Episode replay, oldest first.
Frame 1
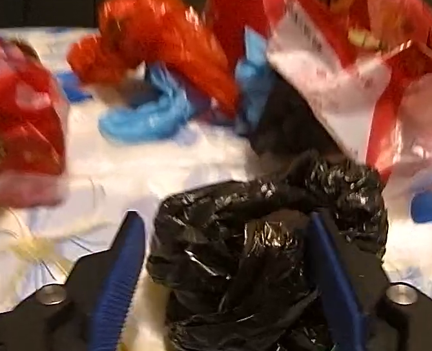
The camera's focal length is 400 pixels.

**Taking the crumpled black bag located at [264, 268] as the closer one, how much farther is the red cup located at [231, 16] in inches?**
By about 7.5 inches.

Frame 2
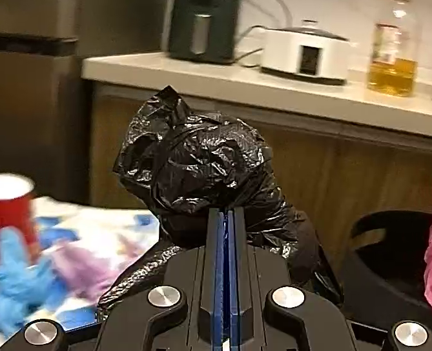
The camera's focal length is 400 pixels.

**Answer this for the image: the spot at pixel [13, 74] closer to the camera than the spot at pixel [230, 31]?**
Yes.

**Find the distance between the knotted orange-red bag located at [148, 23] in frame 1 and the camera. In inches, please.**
The camera is 9.7 inches from the knotted orange-red bag located at [148, 23] in frame 1.

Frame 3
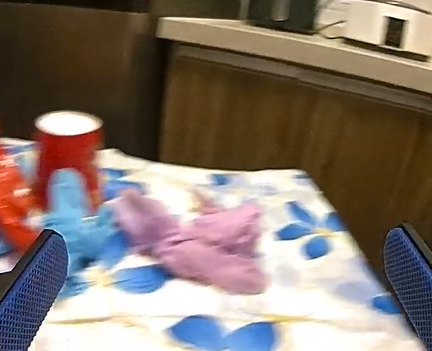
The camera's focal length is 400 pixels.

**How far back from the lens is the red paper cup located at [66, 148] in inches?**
It's 12.1 inches away.

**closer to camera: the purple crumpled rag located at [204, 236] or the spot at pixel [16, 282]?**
Closer: the spot at pixel [16, 282]

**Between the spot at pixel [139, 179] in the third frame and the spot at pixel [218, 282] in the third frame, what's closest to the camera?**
the spot at pixel [218, 282] in the third frame

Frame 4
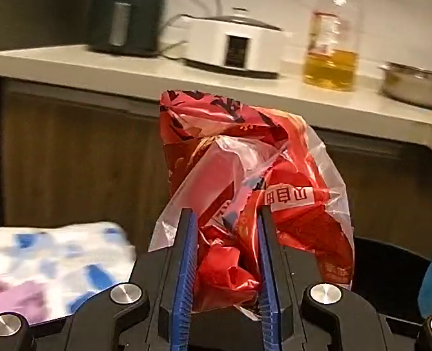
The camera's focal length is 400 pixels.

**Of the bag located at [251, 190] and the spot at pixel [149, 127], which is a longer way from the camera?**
The spot at pixel [149, 127] is more distant.

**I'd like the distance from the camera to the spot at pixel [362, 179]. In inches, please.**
Depth: 31.7 inches.

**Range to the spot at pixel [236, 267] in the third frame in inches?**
Roughly 11.5 inches.

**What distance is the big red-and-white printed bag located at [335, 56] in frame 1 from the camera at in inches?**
I'd estimate 7.7 inches.

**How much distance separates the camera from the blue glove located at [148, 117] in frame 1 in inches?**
10.1 inches or so.

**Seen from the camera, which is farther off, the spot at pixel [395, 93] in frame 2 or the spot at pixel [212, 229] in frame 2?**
The spot at pixel [395, 93] in frame 2 sits farther back.

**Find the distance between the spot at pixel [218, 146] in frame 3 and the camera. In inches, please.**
About 37.9 inches.

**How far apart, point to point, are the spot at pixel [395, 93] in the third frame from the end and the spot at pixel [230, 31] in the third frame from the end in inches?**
Roughly 22.0 inches.

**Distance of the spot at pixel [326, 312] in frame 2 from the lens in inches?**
Estimated at 3.0 inches.

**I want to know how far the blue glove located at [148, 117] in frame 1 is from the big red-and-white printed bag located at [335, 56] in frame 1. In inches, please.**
Roughly 5.0 inches in a straight line.

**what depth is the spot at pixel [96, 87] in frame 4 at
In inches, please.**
About 30.3 inches from the camera.

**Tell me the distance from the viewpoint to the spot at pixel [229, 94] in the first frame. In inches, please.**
10.5 inches.

